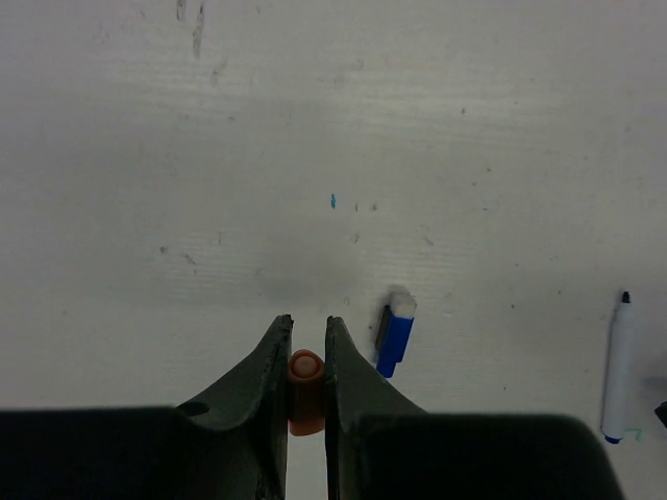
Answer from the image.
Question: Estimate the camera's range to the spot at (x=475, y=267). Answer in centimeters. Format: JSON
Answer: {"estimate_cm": 19.1}

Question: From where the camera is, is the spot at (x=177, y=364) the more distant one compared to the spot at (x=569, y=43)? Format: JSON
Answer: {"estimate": true}

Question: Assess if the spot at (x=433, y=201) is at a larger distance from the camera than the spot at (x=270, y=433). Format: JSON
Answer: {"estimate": true}

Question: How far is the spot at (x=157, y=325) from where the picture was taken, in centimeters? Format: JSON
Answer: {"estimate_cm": 18.8}

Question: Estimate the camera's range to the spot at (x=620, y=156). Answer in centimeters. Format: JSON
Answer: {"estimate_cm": 18.1}

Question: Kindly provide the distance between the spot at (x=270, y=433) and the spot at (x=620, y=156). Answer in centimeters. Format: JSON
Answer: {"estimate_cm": 19.0}

